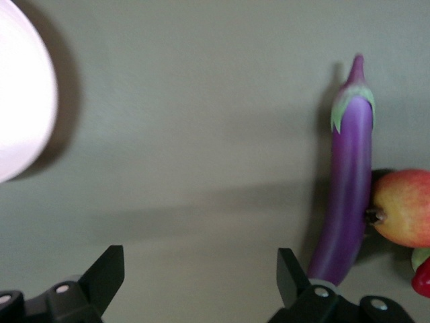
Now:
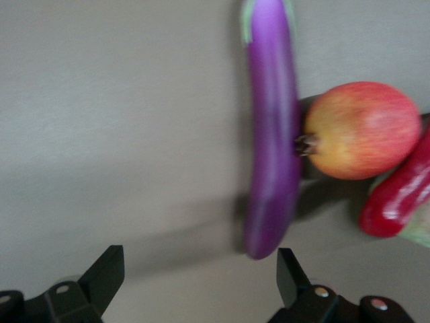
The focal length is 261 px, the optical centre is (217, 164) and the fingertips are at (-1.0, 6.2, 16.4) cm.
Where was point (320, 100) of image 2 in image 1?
[389, 183]
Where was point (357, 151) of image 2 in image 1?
[419, 232]
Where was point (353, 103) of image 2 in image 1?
[420, 195]
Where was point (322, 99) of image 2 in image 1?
[392, 184]
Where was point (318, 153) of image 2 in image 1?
[383, 224]
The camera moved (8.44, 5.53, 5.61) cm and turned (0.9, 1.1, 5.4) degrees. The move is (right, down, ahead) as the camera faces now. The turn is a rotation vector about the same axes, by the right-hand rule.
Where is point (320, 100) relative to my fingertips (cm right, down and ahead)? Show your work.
Same point in image 1: (389, 183)
Lens distortion: small
Corrected for the turn = (389, 183) rotated by (-0.9, -1.1, -5.4) degrees = (383, 171)
Shift in y = 171 - 100 = 71 px
Pixels from centre = 171 - 164 = 7 px
Depth = (focal length · move down - pixels from centre · move ahead) / shift = (261 · 5.53 - 7 · 5.61) / 71 = (1443.33 - 39.27) / 71 = 1404.06 / 71 = 19.8 cm
Right of the camera = (x - centre x) · depth / focal length = (320 - 217) · 19.8 / 261 = 7.8 cm
Down from the camera = (y - centre y) · depth / focal length = (100 - 164) · 19.8 / 261 = -4.9 cm
Offset = (right, down, depth) - fingertips = (7.8, -4.9, 19.8) - (-1.0, 6.2, 16.4) = (8.8, -11.1, 3.4) cm
Between the fingers? no
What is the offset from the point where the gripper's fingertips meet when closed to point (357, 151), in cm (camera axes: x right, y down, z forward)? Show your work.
Same point in image 1: (419, 232)
Lens distortion: small
Corrected for the turn = (419, 232) rotated by (-0.9, -1.1, -5.4) degrees = (417, 216)
Shift in y = 216 - 151 = 65 px
Pixels from centre = 216 - 164 = 52 px
Depth = (focal length · move down - pixels from centre · move ahead) / shift = (261 · 5.53 - 52 · 5.61) / 65 = (1443.33 - 291.72) / 65 = 1151.61 / 65 = 17.7 cm
Right of the camera = (x - centre x) · depth / focal length = (357 - 217) · 17.7 / 261 = 9.5 cm
Down from the camera = (y - centre y) · depth / focal length = (151 - 164) · 17.7 / 261 = -0.9 cm
Offset = (right, down, depth) - fingertips = (9.5, -0.9, 17.7) - (-1.0, 6.2, 16.4) = (10.5, -7.1, 1.3) cm
Between the fingers? no
